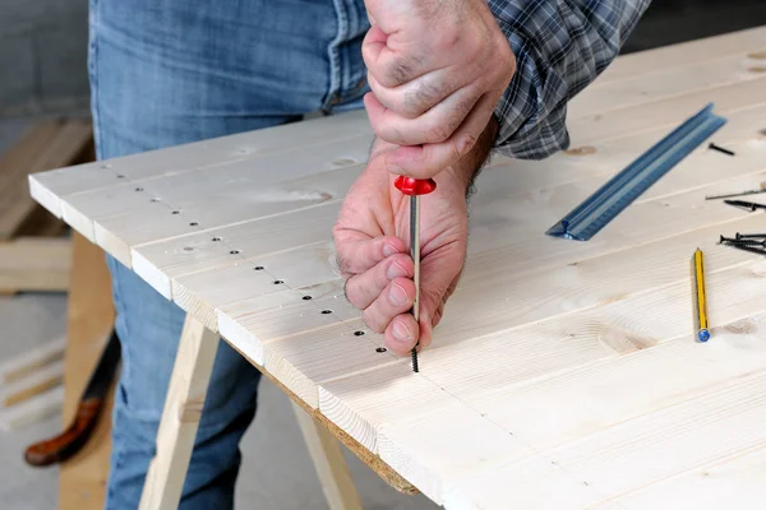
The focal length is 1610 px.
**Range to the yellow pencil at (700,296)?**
Estimated at 60.0 inches.

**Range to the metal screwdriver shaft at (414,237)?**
Estimated at 56.1 inches.

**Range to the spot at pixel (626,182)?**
Estimated at 72.0 inches.

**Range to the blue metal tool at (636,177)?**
Estimated at 72.7 inches.

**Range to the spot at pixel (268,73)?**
Estimated at 77.7 inches.

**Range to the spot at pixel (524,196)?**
Estimated at 70.6 inches.

